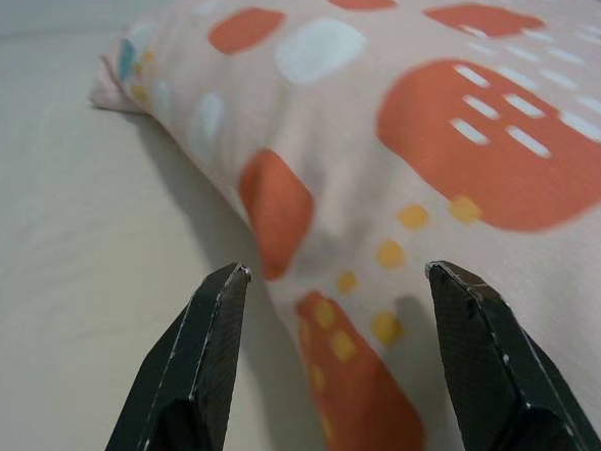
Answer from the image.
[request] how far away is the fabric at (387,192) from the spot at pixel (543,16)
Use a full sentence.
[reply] The 3D distance between the spot at pixel (543,16) and the fabric at (387,192) comes to 0.179 m.
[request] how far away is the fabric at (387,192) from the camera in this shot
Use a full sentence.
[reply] The distance between the camera and the fabric at (387,192) comes out to 0.144 m.
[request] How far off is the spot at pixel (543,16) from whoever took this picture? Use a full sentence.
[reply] The distance from the camera to the spot at pixel (543,16) is 0.236 m.
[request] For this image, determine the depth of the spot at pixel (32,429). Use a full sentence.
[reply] The distance between the camera and the spot at pixel (32,429) comes out to 0.212 m.
